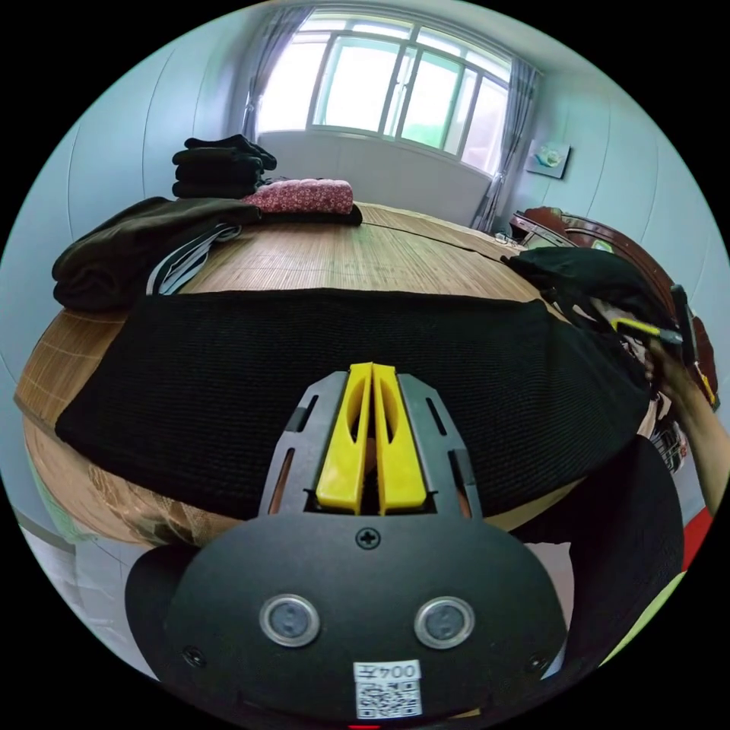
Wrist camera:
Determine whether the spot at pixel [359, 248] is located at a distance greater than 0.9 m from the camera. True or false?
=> false
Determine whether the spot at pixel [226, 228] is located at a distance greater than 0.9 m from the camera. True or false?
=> false
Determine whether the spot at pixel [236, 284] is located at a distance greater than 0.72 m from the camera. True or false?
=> false
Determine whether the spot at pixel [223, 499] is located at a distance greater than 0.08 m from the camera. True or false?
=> true
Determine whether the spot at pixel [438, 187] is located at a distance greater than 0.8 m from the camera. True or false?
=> true
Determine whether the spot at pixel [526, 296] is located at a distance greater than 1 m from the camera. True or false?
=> false
